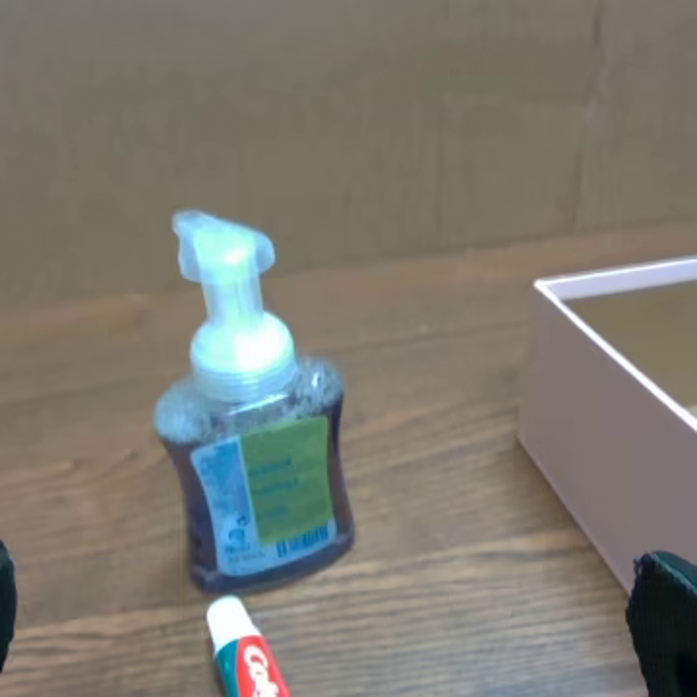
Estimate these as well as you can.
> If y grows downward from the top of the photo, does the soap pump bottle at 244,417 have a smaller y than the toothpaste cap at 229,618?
yes
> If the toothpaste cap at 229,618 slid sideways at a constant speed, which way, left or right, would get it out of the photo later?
right
